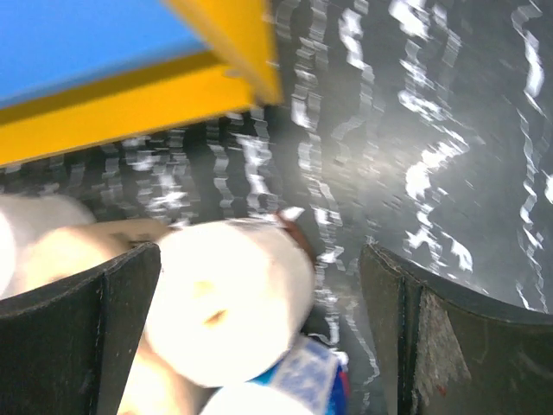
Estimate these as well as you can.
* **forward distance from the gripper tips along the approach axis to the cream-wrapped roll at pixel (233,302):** 1.5 centimetres
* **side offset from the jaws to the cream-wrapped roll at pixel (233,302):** 2.0 centimetres to the left
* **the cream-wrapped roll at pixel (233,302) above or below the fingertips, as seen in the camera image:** below
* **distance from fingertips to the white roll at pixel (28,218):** 30.5 centimetres
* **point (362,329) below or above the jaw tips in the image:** below
